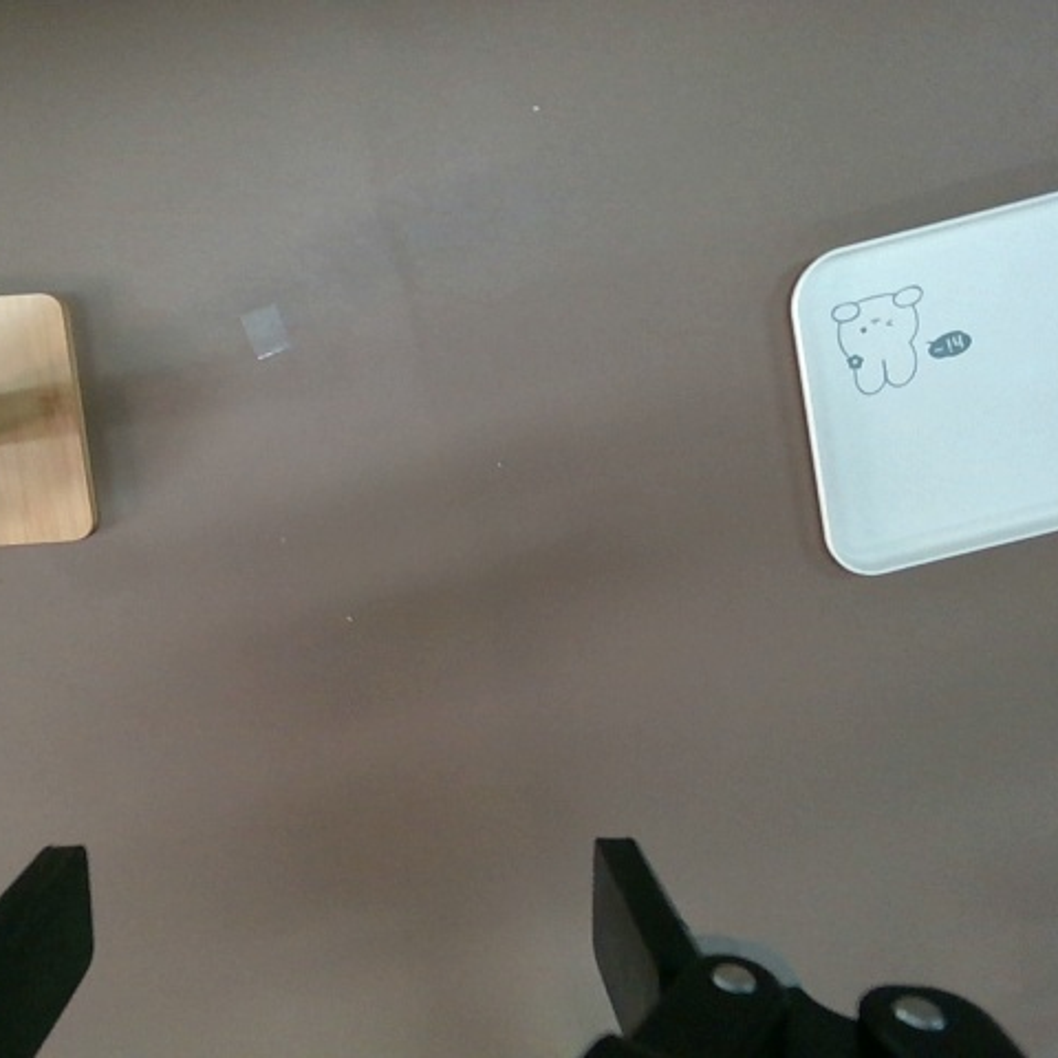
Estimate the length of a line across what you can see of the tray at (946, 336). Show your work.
Actual span ≈ 21.8 cm
Edge pixels: (941, 224), (989, 544)
Span in pixels = √((989 - 941)² + (544 - 224)²) = 324 px
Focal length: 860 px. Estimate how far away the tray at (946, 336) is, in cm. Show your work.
Depth = focal length · actual span / span in pixels = 860 · 21.8 / 324 = 57.9 cm
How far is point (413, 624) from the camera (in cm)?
59.5
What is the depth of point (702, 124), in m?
0.53
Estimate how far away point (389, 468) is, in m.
0.57
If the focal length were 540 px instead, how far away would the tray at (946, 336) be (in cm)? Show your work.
Depth = focal length · actual span / span in pixels = 540 · 21.8 / 324 = 36.3 cm
